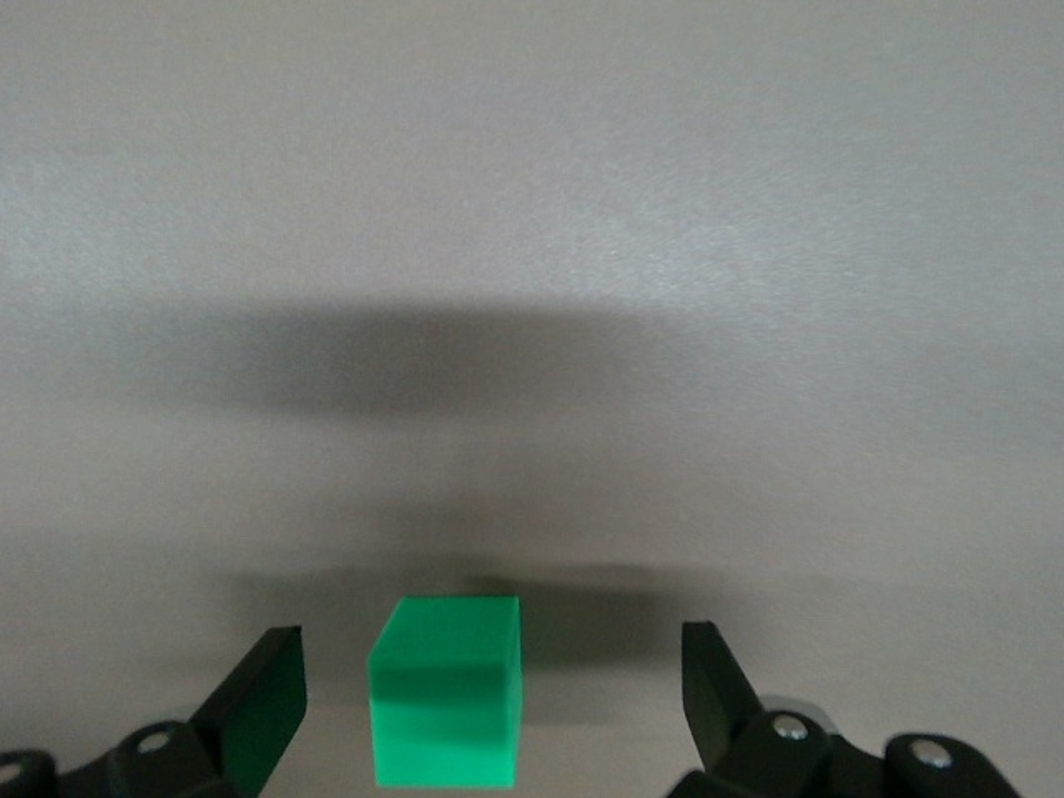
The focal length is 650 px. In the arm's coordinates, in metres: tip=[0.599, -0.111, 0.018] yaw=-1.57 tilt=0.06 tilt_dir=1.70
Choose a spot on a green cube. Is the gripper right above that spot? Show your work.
Green cube: at (444, 692)
Going straight down, the gripper lands at: (493, 635)
Offset right in the image ≈ -0.010 m
Offset up in the image ≈ -0.006 m
Image right, in the arm's axes = (cos(yaw), sin(yaw)) = (cos(-1.57), sin(-1.57)) = (0.001, -1.000)
Image up, in the arm's axes = (-sin(yaw), cos(yaw)) = (1.000, 0.001)
Move = offset right · image right + offset up · image up = -0.010 · (0.001, -1.000) + (-0.006) · (1.000, 0.001) = (-0.006, 0.010) m
Target = tip + move = (0.599, -0.111) + (-0.006, 0.010) = (0.593, -0.101) m
Distance to move = √((-0.006)² + 0.010²) = 0.012 m
Lined up (within 0.02 m)? 0.012 < 0.02, so yes
